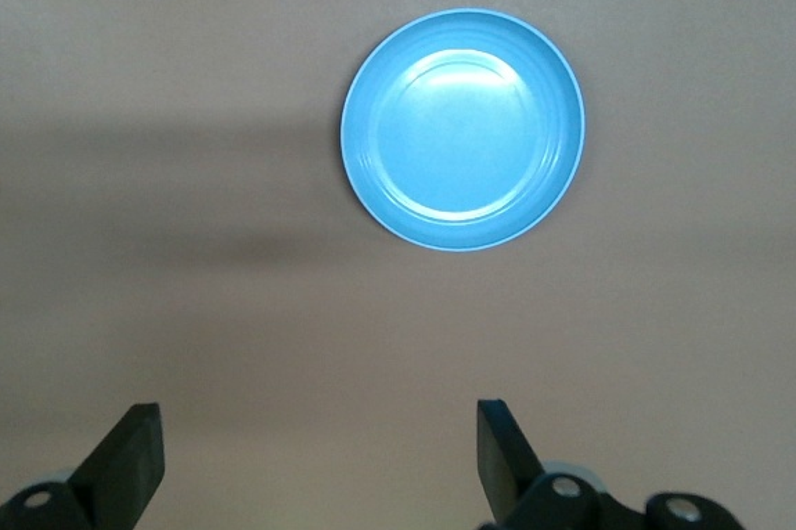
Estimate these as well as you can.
How far do the fingertips need to slide left or right to match up with the blue plate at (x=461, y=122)? Report lengths in cm. Round it.
=> 10 centimetres right
If the hand keeps moving straight where it points, how far until the fingertips are level with the blue plate? Report lengths in cm. Round it.
=> 30 centimetres
